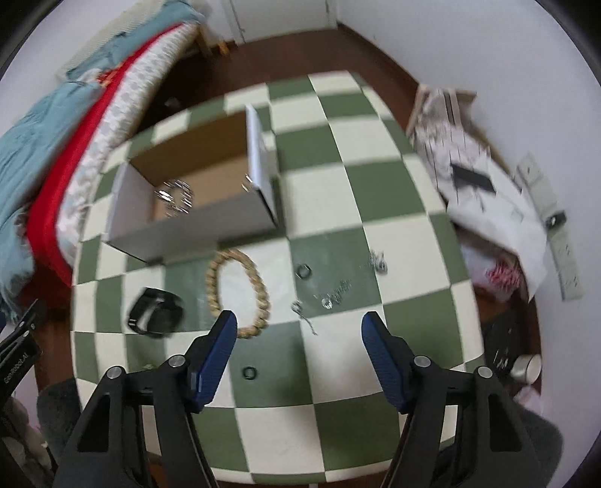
Roughly how much farther back than the spot at pixel [246, 217] is the spot at pixel [181, 202], in millimetres? Roughly is fine.

57

Need the farther of the spot at pixel [326, 434] and the spot at pixel [483, 320] from the camera.

spot at pixel [483, 320]

I'd like the distance from the camera to the spot at pixel [363, 251]. Answer in millimetres. Roughly is fine.

214

How far does the camera sit from the spot at pixel [412, 306], in millimetres? Roughly is fine.

191

Depth reading at the spot at pixel [293, 108], in millimetres? Roughly is fine.

294

Kindly provide the distance between the spot at pixel [246, 217] and the spot at pixel [412, 306]. Answer in millimetres. Roughly is fine.

172

